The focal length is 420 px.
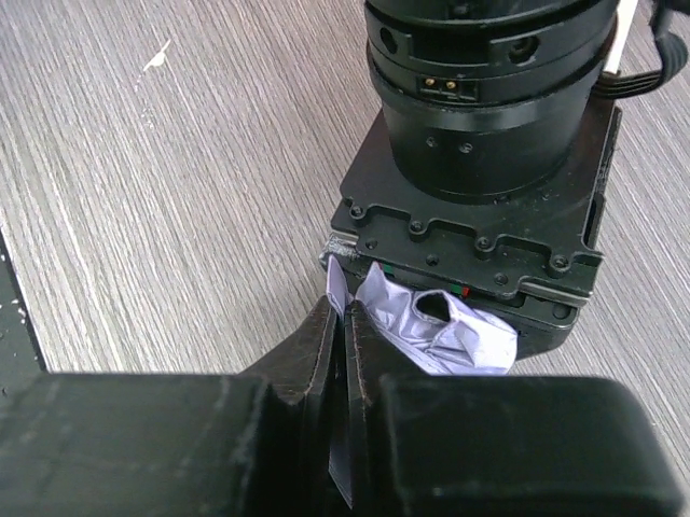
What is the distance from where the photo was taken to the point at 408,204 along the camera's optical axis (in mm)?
130

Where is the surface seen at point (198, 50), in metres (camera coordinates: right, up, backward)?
(-0.084, 0.118, -0.238)

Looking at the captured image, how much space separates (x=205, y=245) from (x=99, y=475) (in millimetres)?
195

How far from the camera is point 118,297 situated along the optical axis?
204 millimetres

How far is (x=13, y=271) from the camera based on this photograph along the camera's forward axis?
0.20 metres

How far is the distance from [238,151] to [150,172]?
0.154 ft

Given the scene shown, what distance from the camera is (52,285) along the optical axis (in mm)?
201

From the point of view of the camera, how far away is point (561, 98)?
0.307ft

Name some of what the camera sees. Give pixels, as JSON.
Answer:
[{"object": "lavender fabric", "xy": [336, 288]}]

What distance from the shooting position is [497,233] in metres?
0.12

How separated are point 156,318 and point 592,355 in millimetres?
231

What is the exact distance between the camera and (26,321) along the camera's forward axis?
0.20 metres

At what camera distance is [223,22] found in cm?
24.4

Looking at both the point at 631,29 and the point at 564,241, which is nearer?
the point at 564,241

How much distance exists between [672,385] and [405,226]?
210 mm

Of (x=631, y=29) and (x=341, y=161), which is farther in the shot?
(x=631, y=29)

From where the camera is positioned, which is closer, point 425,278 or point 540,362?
point 425,278

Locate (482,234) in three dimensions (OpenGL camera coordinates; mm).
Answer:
(39, 7, -120)
